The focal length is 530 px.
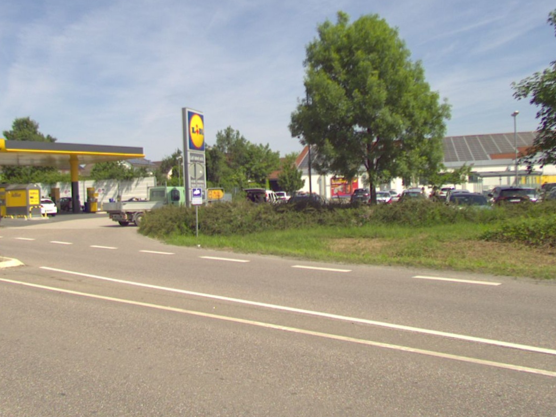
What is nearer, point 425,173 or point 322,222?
point 322,222

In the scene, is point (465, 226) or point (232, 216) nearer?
point (465, 226)

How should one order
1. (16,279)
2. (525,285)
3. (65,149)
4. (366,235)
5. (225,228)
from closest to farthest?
1. (525,285)
2. (16,279)
3. (366,235)
4. (225,228)
5. (65,149)

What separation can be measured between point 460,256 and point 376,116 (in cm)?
715

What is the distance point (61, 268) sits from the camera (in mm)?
12249

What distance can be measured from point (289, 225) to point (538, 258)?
28.1 feet

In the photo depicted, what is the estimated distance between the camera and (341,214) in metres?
19.2

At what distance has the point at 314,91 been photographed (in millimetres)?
19372

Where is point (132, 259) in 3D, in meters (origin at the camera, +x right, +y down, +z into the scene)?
(-4.09, 1.38, 14.58)

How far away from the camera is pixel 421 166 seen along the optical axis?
20.2 metres

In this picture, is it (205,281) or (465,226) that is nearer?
(205,281)

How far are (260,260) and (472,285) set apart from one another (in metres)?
5.89

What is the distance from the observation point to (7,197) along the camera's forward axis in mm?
39764

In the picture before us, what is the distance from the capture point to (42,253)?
1649cm

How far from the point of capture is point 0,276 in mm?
10930

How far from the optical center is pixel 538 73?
19.2 metres

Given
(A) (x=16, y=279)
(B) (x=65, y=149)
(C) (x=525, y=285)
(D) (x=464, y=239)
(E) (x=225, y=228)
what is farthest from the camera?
(B) (x=65, y=149)

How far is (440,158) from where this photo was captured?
20.3 meters

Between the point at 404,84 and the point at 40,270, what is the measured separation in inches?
521

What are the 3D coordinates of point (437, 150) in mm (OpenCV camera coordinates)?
(6180, -2236, 21494)

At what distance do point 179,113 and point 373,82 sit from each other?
11978mm

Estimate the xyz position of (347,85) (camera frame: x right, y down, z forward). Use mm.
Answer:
(2368, -4135, 18689)

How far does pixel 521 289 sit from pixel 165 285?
5.96m
